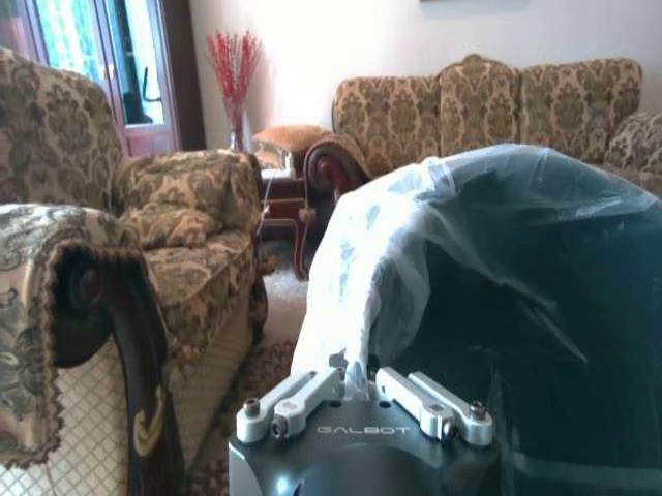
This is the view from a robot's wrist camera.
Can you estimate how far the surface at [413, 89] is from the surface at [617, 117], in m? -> approx. 1.341 metres
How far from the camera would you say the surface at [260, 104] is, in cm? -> approx. 274.7 centimetres
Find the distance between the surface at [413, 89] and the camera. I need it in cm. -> approx. 234.9 centimetres
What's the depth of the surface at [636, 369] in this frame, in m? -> approx. 0.215 metres
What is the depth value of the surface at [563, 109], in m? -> approx. 2.219 metres
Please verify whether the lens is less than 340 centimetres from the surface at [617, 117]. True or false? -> true
